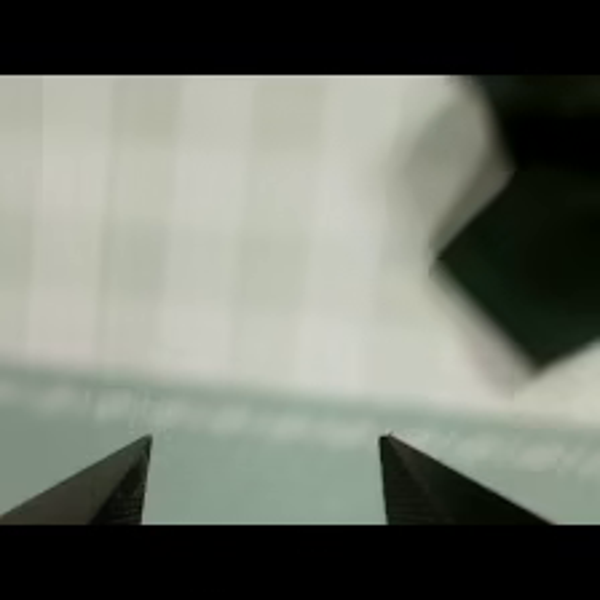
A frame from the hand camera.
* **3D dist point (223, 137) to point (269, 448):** 7 inches
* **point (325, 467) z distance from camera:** 14 inches
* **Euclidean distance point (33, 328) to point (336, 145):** 8 inches
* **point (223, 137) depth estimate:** 14 inches
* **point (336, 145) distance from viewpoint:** 13 inches
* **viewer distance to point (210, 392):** 14 inches
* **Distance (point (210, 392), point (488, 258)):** 7 inches
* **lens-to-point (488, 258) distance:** 13 inches
